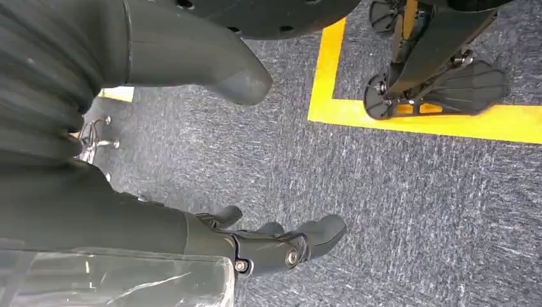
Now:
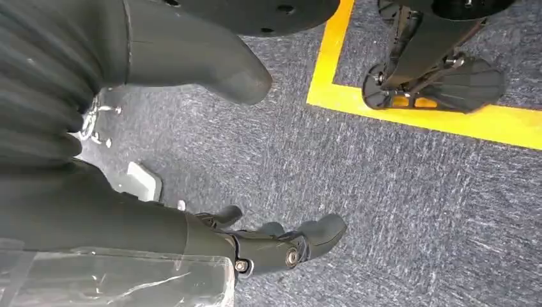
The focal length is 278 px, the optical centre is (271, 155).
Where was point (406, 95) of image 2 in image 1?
[411, 102]
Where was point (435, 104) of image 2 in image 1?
[440, 109]
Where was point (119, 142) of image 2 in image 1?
[118, 176]
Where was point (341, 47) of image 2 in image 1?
[338, 63]
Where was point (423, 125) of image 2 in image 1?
[430, 131]
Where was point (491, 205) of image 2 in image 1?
[514, 207]
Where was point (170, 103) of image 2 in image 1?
[169, 132]
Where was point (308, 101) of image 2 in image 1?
[309, 118]
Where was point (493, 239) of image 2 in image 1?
[521, 243]
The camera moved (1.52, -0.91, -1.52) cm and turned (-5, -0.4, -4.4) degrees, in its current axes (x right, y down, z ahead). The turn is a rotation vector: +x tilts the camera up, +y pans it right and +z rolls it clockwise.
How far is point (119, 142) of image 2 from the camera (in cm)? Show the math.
Same point in image 1: (118, 176)
Lens distortion: small
Corrected for the turn = (118, 176) rotated by (5, 0.4, 4.4) degrees = (120, 140)
Disparity in y = 140 - 142 = -2 px, too small to triangulate
Estimated depth ≈ 136.5 cm
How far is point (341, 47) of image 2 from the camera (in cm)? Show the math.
Same point in image 1: (338, 63)
Lens distortion: small
Corrected for the turn = (338, 63) rotated by (5, 0.4, 4.4) degrees = (350, 41)
Disparity in x = 350 - 341 = 9 px, too small to triangulate
Estimated depth ≈ 61.1 cm
